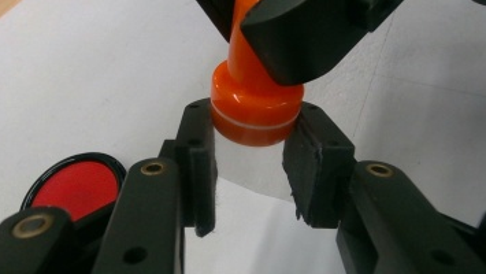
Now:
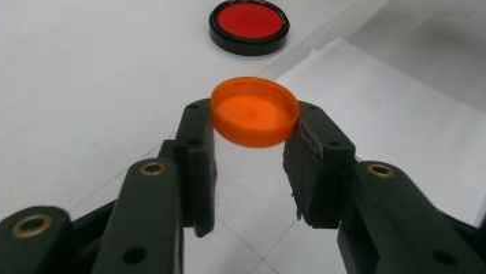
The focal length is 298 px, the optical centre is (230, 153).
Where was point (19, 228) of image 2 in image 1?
on the gripper
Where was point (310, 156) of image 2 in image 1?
on the gripper
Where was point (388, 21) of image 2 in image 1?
hidden
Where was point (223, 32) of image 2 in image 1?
hidden
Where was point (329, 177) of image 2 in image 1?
on the gripper
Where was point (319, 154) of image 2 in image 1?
on the gripper
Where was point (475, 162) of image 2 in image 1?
out of view
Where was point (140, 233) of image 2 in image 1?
on the gripper
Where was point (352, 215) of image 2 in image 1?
on the gripper
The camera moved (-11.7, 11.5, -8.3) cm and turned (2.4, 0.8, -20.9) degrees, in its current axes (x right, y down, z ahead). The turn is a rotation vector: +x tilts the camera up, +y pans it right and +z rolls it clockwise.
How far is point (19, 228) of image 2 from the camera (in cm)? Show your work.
Same point in image 1: it moves with the camera, so can't triangulate
Depth by eye ≈ 6.0 cm
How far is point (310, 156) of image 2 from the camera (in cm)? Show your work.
Same point in image 1: it moves with the camera, so can't triangulate
Depth by eye ≈ 9.1 cm
